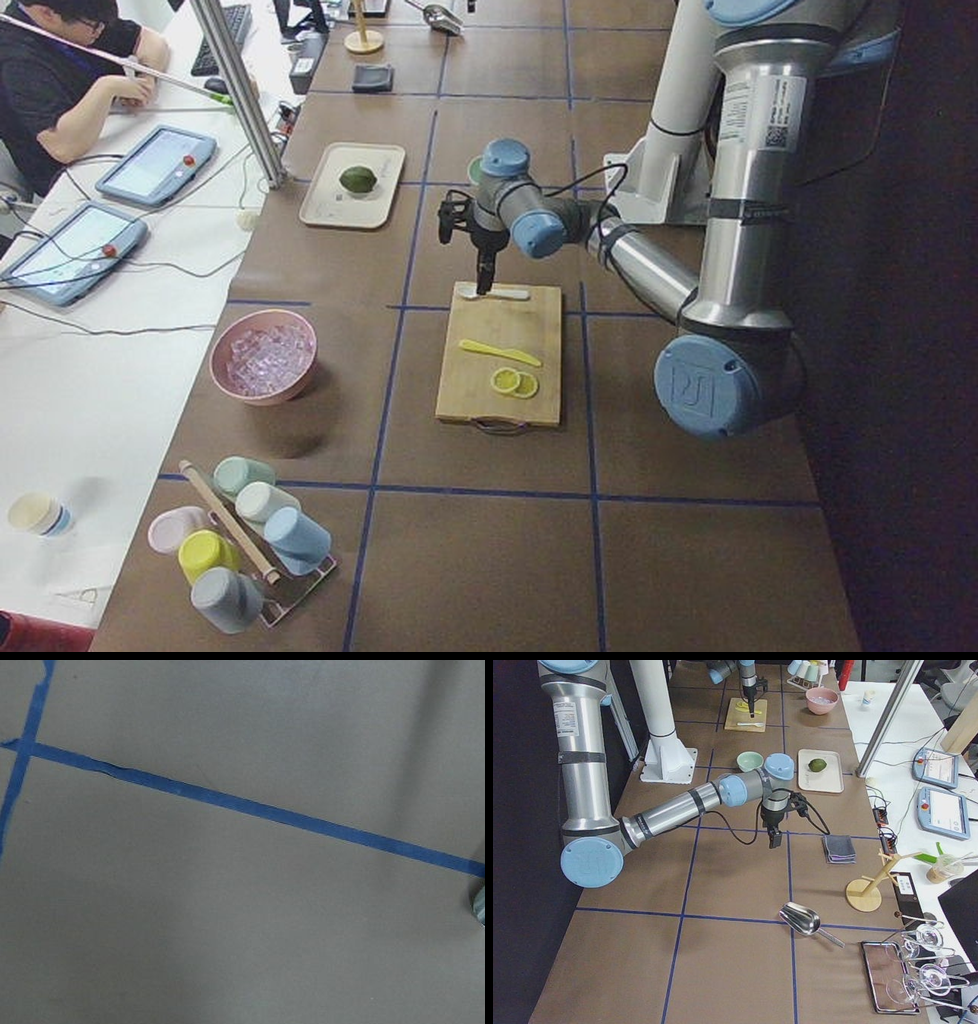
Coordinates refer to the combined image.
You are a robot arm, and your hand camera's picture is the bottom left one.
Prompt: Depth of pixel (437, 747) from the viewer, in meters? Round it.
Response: The distance from the camera to pixel (437, 747) is 0.36 meters.

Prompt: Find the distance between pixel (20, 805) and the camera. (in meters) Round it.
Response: Measured from the camera, pixel (20, 805) is 0.34 meters away.

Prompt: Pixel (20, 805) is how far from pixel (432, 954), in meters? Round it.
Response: Pixel (432, 954) and pixel (20, 805) are 0.32 meters apart.

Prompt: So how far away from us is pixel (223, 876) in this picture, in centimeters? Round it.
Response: The distance from the camera to pixel (223, 876) is 35 centimeters.

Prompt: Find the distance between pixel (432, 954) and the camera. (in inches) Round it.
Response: The range from the camera to pixel (432, 954) is 14 inches.

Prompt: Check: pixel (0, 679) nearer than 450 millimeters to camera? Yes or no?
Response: yes

